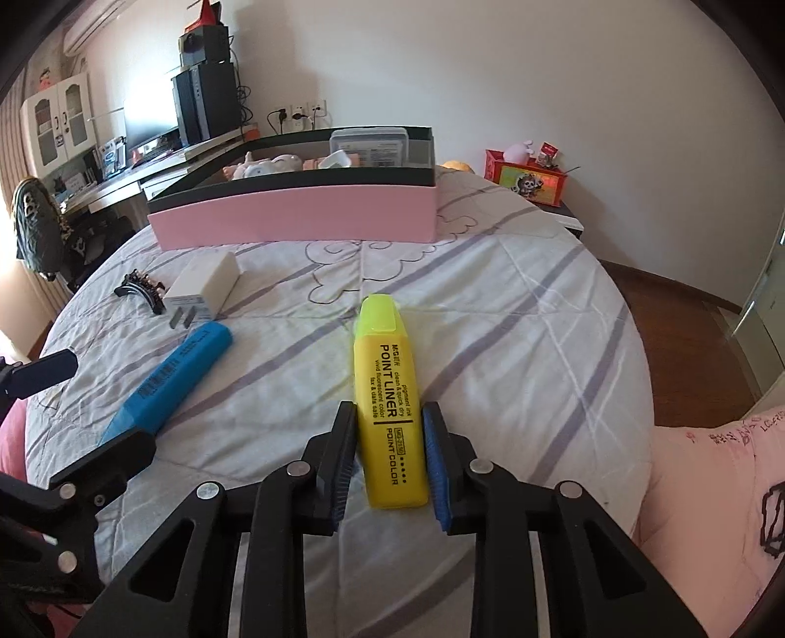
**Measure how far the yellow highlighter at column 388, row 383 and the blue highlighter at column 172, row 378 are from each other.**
0.108 m

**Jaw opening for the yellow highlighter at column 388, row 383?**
0.024 m

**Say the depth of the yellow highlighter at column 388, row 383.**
0.115 m

